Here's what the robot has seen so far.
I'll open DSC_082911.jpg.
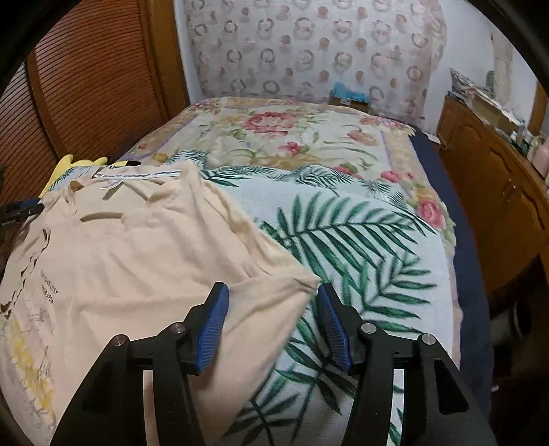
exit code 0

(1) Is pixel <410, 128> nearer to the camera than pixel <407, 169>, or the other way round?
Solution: pixel <407, 169>
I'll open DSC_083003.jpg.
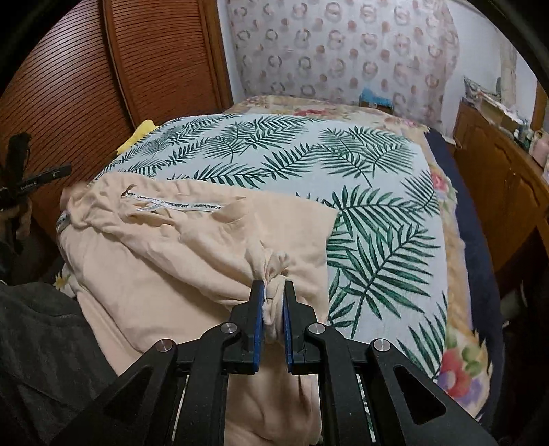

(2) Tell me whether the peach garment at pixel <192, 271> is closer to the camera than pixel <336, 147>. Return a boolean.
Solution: true
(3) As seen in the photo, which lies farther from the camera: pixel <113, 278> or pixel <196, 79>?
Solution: pixel <196, 79>
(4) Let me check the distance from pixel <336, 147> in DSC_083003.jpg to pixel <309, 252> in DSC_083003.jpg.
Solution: ~192 millimetres
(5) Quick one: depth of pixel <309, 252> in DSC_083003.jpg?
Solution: ~155 millimetres
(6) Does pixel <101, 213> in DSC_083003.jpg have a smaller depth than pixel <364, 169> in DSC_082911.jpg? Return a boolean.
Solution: true
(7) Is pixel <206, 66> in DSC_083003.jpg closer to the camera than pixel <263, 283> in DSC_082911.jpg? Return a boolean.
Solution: false
